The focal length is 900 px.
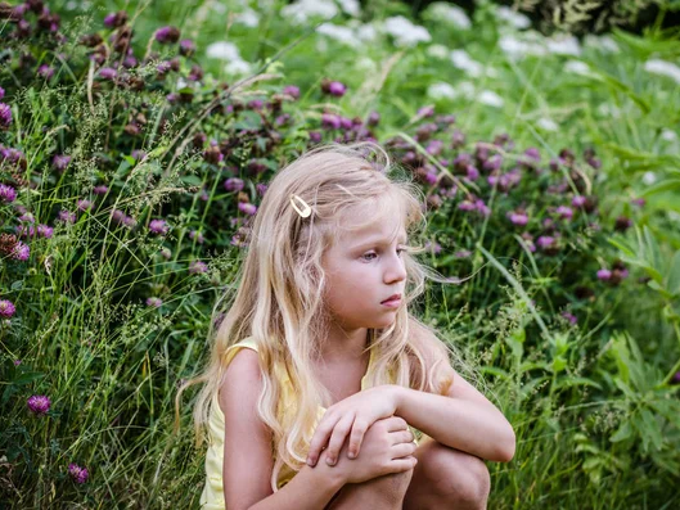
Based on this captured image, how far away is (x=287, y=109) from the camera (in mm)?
3343

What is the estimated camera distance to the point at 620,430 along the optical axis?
2.78 metres

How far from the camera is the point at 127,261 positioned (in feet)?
7.92

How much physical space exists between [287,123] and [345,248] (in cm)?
124

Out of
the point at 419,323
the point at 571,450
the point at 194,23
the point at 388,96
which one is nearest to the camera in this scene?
the point at 419,323

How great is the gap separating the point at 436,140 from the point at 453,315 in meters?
0.76

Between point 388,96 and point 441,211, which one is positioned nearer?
point 441,211

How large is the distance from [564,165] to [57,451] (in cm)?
213

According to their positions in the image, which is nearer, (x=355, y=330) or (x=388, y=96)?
(x=355, y=330)

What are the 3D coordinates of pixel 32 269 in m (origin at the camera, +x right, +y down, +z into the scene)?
(-0.74, 0.03, 2.19)

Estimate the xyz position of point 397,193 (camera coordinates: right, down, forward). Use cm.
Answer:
(13, -14, 207)

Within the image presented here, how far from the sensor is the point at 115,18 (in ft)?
10.2

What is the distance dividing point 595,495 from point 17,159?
1.99 m

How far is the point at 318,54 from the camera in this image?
193 inches

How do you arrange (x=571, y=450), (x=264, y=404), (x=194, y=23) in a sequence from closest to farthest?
(x=264, y=404) → (x=571, y=450) → (x=194, y=23)

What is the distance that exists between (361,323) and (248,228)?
0.67 m

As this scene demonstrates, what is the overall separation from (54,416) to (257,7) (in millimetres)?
3784

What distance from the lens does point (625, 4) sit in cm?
376

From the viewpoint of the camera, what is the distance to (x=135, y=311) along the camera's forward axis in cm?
242

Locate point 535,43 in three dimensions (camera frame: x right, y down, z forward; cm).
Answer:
(108, -117, 501)

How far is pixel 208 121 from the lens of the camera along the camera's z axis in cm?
299

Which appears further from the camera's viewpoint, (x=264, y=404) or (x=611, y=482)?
(x=611, y=482)

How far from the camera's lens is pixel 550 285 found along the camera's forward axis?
3.24 meters
